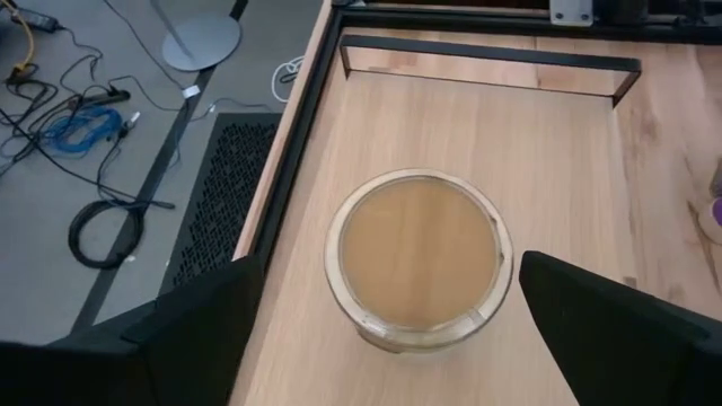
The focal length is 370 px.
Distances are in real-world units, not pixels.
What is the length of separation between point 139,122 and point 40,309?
858 millimetres

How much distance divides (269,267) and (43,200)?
5.624 ft

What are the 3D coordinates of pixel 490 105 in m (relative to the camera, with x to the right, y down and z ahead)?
(0.093, -0.075, 0.270)

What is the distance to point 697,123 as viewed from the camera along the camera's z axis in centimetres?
41.2

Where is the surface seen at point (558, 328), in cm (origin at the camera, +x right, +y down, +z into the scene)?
(4.8, 3.0, 8.9)

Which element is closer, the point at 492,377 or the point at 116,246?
the point at 492,377

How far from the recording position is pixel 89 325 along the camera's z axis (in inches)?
50.17

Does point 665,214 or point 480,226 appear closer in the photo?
point 480,226

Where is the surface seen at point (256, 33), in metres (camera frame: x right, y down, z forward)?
(-0.555, -0.895, 1.877)

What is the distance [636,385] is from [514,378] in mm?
141

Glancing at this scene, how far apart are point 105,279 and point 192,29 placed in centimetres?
132.6

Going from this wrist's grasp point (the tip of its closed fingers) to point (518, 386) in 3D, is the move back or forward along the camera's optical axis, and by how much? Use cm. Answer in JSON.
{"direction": "forward", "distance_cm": 8.1}

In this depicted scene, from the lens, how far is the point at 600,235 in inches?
8.70

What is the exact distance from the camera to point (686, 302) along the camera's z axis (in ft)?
1.09

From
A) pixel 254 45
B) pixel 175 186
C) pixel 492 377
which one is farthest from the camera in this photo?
pixel 254 45

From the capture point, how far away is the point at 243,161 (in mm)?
790

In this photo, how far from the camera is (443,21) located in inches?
19.89

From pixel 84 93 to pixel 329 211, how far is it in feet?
7.06

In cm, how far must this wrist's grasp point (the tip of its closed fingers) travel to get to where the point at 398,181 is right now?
3.3

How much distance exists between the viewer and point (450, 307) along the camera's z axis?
108mm

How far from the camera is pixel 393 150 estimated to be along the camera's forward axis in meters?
0.26

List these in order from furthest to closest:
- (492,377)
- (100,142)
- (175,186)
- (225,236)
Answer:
1. (100,142)
2. (175,186)
3. (225,236)
4. (492,377)

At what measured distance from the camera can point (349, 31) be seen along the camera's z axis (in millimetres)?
528

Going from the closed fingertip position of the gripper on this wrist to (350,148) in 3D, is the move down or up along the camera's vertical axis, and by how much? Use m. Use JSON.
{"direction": "up", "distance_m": 0.061}

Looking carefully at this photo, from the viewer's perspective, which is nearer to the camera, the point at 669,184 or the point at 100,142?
the point at 669,184

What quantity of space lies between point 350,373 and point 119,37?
242.9 centimetres

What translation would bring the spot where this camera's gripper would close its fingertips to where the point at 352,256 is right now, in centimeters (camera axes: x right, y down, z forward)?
(-1.4, -0.3, 0.8)
